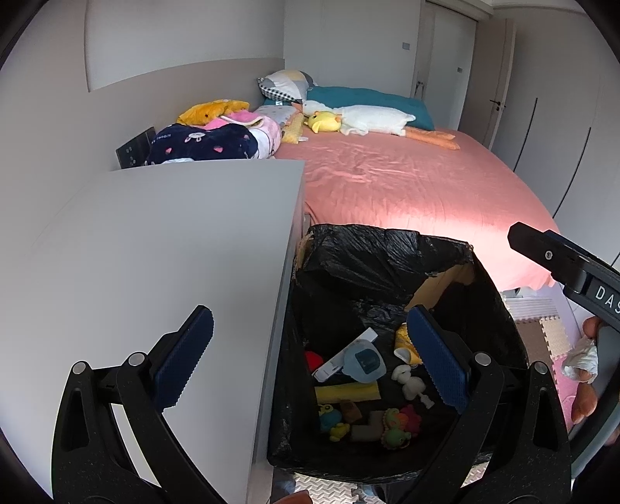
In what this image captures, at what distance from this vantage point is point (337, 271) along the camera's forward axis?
16.98 inches

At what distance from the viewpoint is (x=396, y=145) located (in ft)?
4.119

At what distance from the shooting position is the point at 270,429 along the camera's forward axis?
182 mm

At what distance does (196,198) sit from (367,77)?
2.863 meters

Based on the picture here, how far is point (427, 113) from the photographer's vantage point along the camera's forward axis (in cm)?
159.7

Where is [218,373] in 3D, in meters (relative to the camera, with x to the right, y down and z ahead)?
(-0.070, 0.093, 0.151)

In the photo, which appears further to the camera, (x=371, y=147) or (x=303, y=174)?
(x=371, y=147)

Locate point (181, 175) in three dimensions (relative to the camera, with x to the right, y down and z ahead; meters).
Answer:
(-0.227, -0.126, 0.361)

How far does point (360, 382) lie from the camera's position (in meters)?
0.355

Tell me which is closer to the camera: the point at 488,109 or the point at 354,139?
the point at 354,139

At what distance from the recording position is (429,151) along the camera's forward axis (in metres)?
1.240

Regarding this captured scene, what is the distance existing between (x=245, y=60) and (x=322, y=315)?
154.4 cm

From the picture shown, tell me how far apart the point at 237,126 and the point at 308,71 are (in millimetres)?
2391

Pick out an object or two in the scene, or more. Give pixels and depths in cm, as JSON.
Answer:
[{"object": "black bag", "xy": [387, 271], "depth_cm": 44.0}, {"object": "pale blue lid", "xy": [362, 362], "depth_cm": 39.0}, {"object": "yellow strip", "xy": [346, 392], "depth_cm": 37.5}, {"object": "pink sheet", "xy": [407, 182], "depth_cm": 95.4}]

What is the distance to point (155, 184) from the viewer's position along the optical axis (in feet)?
1.128

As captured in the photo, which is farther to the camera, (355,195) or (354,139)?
(354,139)

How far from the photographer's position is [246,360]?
16.1 cm

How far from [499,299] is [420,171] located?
2.981 ft
